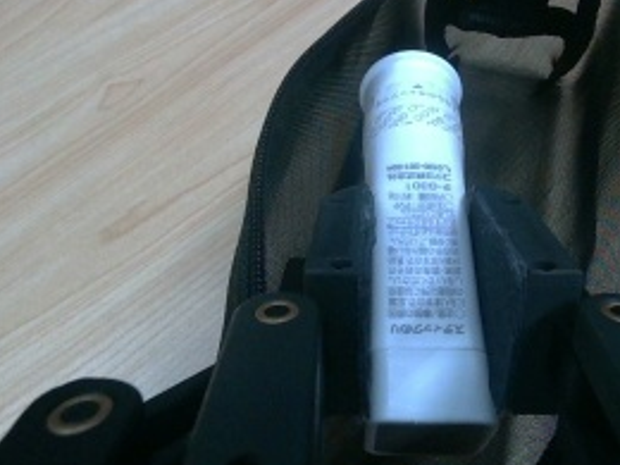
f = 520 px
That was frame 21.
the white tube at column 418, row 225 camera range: 98 mm
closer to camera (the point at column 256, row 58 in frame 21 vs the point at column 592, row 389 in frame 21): the point at column 592, row 389 in frame 21
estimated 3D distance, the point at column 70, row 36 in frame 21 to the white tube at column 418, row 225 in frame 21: 215 mm
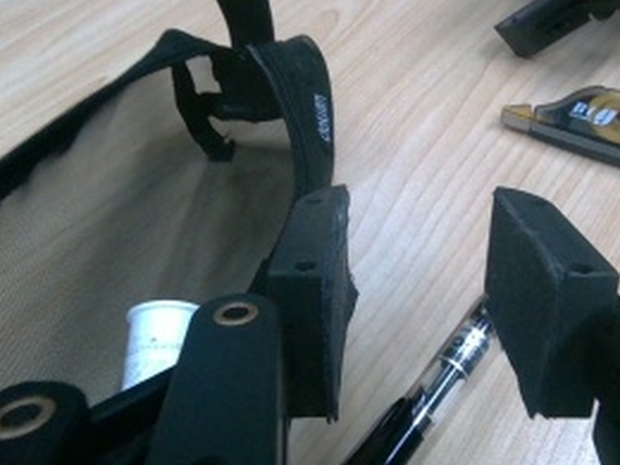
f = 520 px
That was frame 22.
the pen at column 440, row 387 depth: 165 mm
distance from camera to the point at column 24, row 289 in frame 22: 215 mm
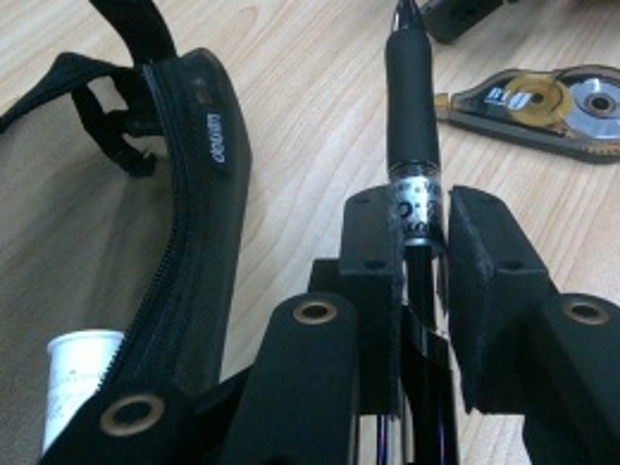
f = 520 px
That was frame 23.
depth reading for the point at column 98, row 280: 218 mm
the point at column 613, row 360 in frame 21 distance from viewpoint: 60 mm
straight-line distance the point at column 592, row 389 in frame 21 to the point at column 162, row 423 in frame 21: 57 mm
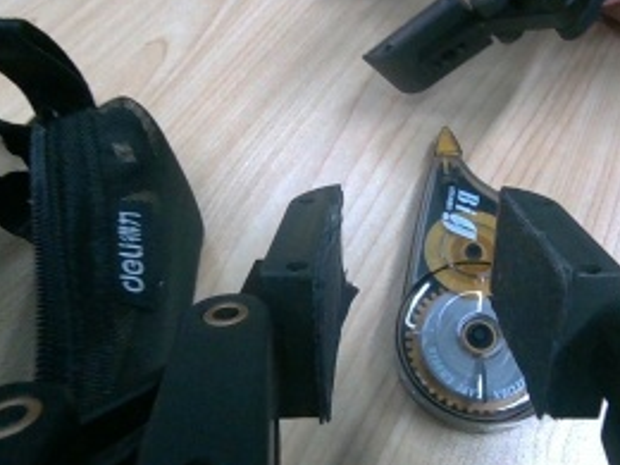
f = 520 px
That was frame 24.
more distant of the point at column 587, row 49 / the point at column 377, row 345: the point at column 587, row 49
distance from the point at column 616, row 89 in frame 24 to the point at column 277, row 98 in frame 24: 141 mm
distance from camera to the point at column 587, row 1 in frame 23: 268 mm
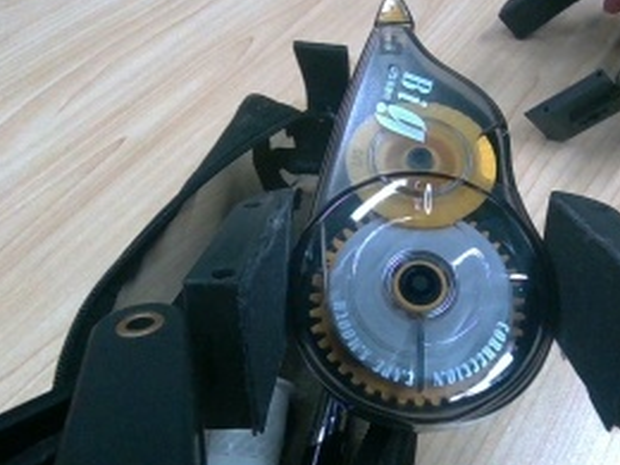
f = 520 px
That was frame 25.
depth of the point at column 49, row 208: 264 mm
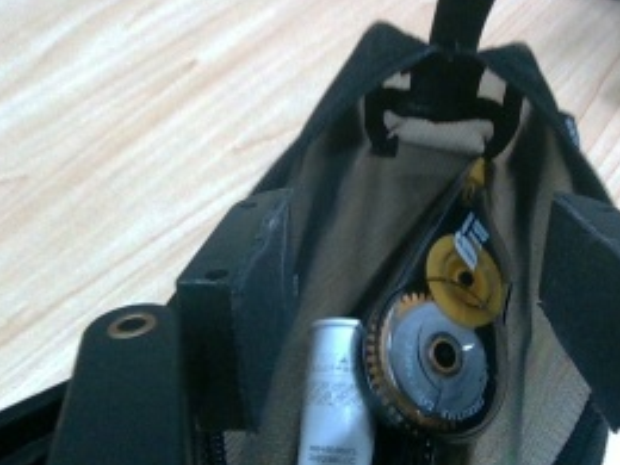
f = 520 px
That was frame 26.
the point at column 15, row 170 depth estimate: 235 mm
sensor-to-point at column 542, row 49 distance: 249 mm
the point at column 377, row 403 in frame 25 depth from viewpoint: 88 mm
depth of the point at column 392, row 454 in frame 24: 144 mm
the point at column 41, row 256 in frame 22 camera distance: 223 mm
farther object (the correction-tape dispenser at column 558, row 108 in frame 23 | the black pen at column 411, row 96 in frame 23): the correction-tape dispenser
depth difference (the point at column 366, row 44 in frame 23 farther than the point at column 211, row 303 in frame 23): 130 mm
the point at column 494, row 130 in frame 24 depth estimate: 195 mm
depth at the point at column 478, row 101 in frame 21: 197 mm
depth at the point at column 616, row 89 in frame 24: 199 mm
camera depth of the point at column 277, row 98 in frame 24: 215 mm
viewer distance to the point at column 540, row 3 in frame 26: 266 mm
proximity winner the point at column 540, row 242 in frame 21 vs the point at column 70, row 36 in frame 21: the point at column 540, row 242 in frame 21
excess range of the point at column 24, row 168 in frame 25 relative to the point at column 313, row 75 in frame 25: 93 mm
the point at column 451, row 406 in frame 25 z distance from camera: 86 mm
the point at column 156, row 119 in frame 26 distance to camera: 244 mm
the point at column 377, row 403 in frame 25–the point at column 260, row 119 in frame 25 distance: 121 mm
